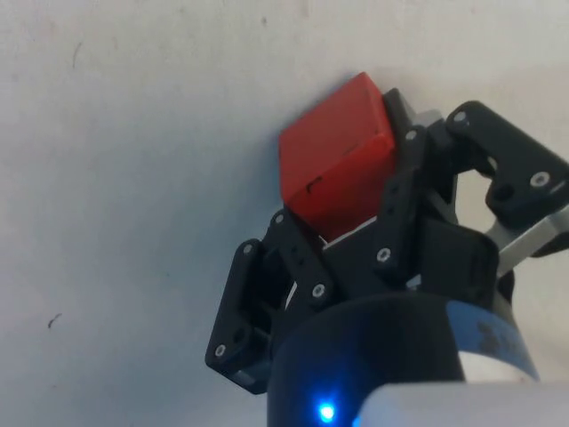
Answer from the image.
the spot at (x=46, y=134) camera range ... 0.253 m
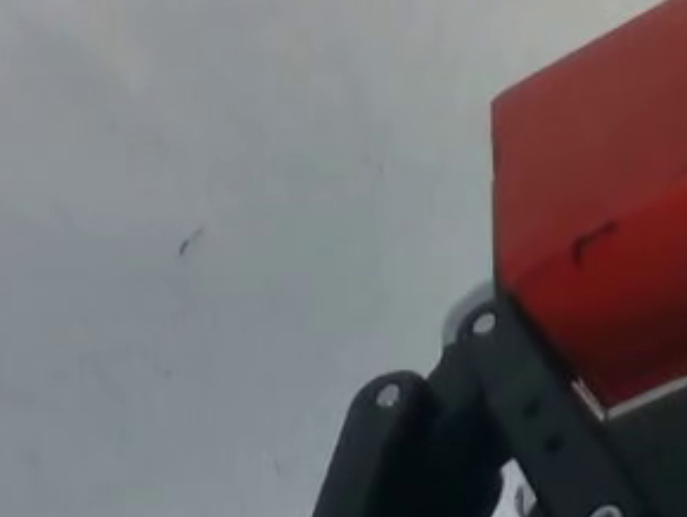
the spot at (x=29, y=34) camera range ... 0.508 m
